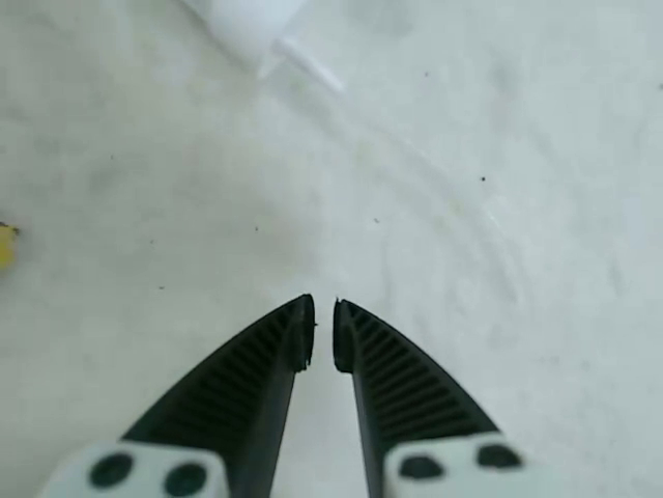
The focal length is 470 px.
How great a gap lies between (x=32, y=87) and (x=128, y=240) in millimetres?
49

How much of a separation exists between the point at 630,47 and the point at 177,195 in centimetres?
13.2

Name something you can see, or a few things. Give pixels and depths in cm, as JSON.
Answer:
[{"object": "thin tube", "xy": [259, 22], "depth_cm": 11.9}]

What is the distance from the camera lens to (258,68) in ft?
0.414

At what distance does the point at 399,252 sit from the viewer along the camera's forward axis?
143mm

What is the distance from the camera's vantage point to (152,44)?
126mm

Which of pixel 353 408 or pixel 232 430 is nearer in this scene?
pixel 232 430

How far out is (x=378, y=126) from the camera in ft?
0.432

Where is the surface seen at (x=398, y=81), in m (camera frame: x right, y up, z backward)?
(0.016, 0.046, -0.128)

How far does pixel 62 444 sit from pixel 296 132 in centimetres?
14.0

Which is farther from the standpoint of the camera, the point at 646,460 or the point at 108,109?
the point at 646,460

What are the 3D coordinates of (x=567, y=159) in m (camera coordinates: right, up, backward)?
(0.065, 0.026, -0.134)

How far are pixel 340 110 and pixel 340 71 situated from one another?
0.40 inches

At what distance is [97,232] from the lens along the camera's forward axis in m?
0.143

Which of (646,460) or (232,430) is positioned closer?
(232,430)

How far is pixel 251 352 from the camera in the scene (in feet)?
0.359

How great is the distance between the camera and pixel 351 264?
14.4cm

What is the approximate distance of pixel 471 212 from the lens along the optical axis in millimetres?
139
